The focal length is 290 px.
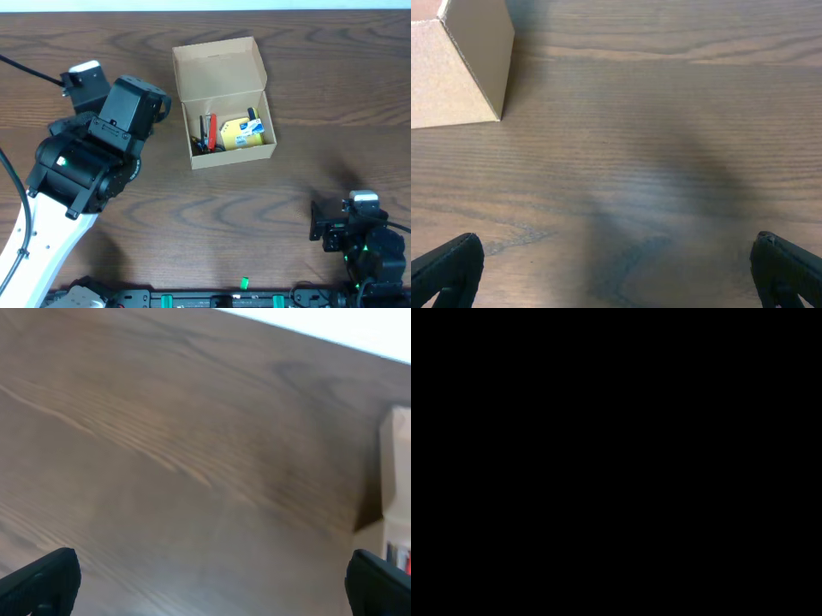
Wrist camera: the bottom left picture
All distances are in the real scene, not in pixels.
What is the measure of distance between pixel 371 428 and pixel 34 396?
59.0 centimetres

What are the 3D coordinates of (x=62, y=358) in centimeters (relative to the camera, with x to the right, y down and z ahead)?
(-28.1, -20.3, 57.2)

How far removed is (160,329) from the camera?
1.913 feet

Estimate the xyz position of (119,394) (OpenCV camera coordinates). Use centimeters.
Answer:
(-15.4, -12.1, 52.4)

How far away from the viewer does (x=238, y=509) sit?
1.380 ft

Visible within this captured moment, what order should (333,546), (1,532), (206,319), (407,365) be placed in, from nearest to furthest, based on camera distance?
(333,546), (1,532), (407,365), (206,319)

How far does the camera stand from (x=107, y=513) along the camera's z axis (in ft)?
1.430

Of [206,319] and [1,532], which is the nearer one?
[1,532]

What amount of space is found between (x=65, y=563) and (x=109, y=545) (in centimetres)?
35.0

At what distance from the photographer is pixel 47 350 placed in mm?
584

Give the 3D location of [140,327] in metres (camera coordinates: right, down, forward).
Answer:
(-0.130, -0.271, 0.589)

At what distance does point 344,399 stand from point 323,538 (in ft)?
0.783

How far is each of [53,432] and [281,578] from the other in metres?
0.434

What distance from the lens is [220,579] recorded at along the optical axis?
385mm

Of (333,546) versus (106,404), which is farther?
(106,404)

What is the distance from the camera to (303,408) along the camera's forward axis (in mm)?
480

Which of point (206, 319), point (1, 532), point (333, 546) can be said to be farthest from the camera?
point (206, 319)

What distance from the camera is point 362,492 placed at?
1.360 ft

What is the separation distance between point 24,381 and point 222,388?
14.93 inches

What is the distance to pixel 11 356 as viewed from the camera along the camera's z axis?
587mm

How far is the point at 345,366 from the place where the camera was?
1.664 ft

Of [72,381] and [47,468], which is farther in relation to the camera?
[72,381]

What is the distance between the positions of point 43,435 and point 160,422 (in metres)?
0.203
